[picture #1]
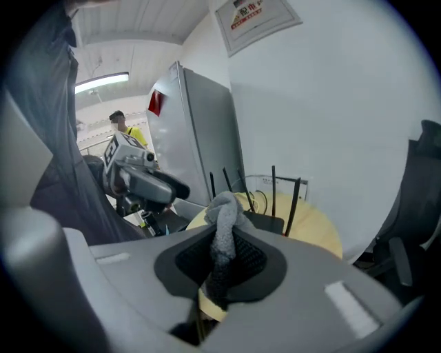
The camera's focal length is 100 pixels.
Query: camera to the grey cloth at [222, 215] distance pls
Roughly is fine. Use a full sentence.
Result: The distance between the lens and the grey cloth at [222, 215] is 4 in.
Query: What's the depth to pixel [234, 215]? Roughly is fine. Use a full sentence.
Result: The z-distance from the camera to pixel [234, 215] is 4 in.
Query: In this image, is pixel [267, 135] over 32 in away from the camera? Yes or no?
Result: No.
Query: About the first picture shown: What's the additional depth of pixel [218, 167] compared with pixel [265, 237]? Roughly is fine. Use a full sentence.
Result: The difference in camera distance, pixel [218, 167] minus pixel [265, 237], is 23 in.
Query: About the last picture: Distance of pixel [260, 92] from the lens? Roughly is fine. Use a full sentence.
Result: The depth of pixel [260, 92] is 17 in.
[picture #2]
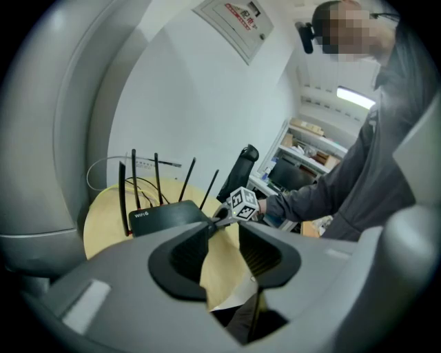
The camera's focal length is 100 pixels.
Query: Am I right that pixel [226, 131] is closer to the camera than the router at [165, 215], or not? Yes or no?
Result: No.
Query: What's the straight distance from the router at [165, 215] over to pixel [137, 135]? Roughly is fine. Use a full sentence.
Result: Pixel [137, 135] lies at a distance from the router at [165, 215] of about 15 in.
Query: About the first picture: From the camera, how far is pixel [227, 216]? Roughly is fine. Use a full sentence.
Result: The distance from the camera to pixel [227, 216] is 4 in.
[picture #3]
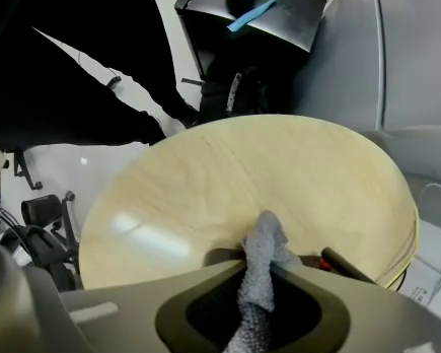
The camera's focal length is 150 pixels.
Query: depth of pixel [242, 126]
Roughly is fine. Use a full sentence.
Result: Pixel [242, 126] appears at a camera distance of 5 in.
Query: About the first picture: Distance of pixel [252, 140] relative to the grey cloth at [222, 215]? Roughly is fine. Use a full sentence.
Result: From the grey cloth at [222, 215] to pixel [252, 140] it is 23 in.
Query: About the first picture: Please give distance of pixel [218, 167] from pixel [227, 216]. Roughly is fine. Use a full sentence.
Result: Going straight from pixel [218, 167] to pixel [227, 216] covers 23 in.
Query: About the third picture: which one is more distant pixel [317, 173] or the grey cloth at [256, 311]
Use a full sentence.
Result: Of pixel [317, 173] and the grey cloth at [256, 311], the more remote from the camera is pixel [317, 173].
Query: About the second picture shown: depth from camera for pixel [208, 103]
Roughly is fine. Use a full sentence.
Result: Looking through the camera, pixel [208, 103] is about 20 in away.
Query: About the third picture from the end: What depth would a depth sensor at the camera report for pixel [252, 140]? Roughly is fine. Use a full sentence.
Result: The distance between the camera and pixel [252, 140] comes out to 23 in.
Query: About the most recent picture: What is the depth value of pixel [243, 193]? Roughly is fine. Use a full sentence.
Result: Seen from the camera, pixel [243, 193] lies at a depth of 5 in.
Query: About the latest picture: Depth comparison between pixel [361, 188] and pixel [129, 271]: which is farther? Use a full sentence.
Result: Comparing how far pixel [361, 188] and pixel [129, 271] are from the camera, the farther is pixel [129, 271].
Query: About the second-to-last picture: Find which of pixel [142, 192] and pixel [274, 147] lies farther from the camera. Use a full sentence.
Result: Comparing pixel [274, 147] and pixel [142, 192], the more distant object is pixel [274, 147].
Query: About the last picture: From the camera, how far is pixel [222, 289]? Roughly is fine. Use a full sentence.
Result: Seen from the camera, pixel [222, 289] lies at a depth of 3 in.
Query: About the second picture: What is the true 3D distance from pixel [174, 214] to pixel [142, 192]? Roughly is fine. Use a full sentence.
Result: The segment joining pixel [174, 214] and pixel [142, 192] has a length of 7 in.
